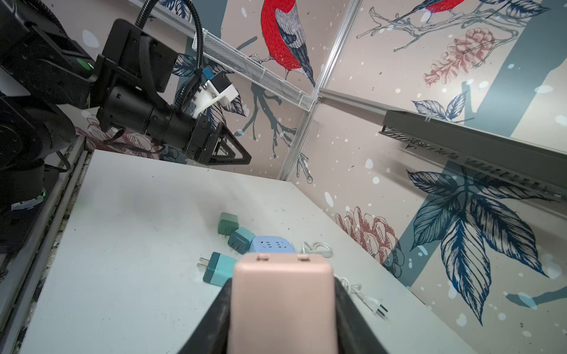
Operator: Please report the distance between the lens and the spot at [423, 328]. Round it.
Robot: Approximately 44 cm.
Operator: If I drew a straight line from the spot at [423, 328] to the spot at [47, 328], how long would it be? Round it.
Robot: I get 62 cm.
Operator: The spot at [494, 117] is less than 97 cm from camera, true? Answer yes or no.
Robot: Yes
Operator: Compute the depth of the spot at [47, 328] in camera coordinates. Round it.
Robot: The camera is 20 cm from the spot at [47, 328].
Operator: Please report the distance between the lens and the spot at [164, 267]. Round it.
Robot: Estimated at 31 cm.
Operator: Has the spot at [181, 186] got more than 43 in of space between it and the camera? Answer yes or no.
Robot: No
